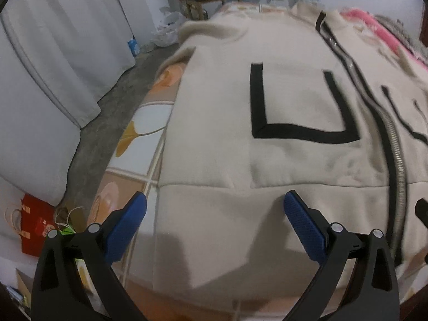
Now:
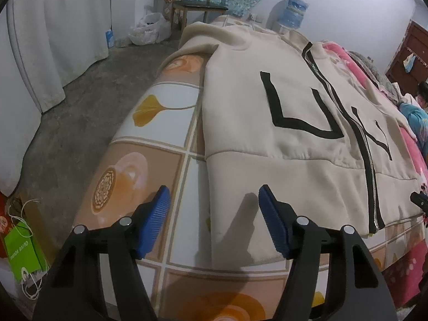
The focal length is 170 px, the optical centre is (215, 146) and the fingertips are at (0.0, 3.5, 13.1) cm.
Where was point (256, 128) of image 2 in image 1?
[222, 147]
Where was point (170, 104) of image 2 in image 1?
[143, 129]
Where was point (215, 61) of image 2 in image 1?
[193, 67]
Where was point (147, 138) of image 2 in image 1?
[121, 168]
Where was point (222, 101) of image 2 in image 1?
[189, 117]
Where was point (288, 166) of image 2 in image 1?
[253, 197]
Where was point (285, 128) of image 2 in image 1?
[269, 139]
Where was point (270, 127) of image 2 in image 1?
[246, 140]
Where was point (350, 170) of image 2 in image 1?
[362, 191]
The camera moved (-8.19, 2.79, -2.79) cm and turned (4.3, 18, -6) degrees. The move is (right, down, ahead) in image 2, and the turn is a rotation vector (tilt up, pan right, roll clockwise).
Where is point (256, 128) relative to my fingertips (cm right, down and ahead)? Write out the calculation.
Same point in image 1: (222, 147)
Lens distortion: small
Corrected for the turn = (222, 147) rotated by (-4.3, -18, 6) degrees = (167, 158)
Shift in x = 167 − 256 = -89 px
Pixels from centre = 167 − 215 = -48 px
Depth = (focal length × move right − pixels from centre × move ahead) / shift = (170 × (-8.19) − (-48) × (-2.79)) / (-89) = (-1392.3 − 133.92) / (-89) = -1526.22 / (-89) = 17.1 cm
Right of the camera ≈ 4.3 cm
Down from the camera ≈ -1.9 cm
From the fingertips = (right, down, depth) − fingertips = (4.3, -1.9, 17.1) − (0.0, 3.5, 13.1) = (4.3, -5.4, 4.0) cm
Would the fingertips close on that exact spot? no
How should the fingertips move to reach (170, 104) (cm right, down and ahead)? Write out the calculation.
Same point in image 1: (143, 129)
Lens distortion: small
Corrected for the turn = (143, 129) rotated by (-4.3, -18, 6) degrees = (71, 127)
Shift in x = 71 − 170 = -99 px
Pixels from centre = 71 − 215 = -144 px
Depth = (focal length × move right − pixels from centre × move ahead) / shift = (170 × (-8.19) − (-144) × (-2.79)) / (-99) = (-1392.3 − 401.76) / (-99) = -1794.06 / (-99) = 18.1 cm
Right of the camera ≈ -5.0 cm
Down from the camera ≈ -4.7 cm
From the fingertips = (right, down, depth) − fingertips = (-5.0, -4.7, 18.1) − (0.0, 3.5, 13.1) = (-5.0, -8.2, 5.0) cm
Would the fingertips close on that exact spot? no
